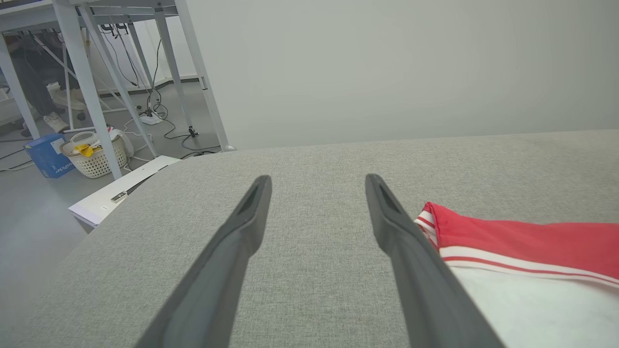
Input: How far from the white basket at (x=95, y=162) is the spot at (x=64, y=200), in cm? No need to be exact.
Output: Close to 21 centimeters.
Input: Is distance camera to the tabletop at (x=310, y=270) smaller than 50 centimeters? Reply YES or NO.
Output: YES
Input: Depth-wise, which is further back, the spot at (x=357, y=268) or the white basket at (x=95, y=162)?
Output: I think the white basket at (x=95, y=162).
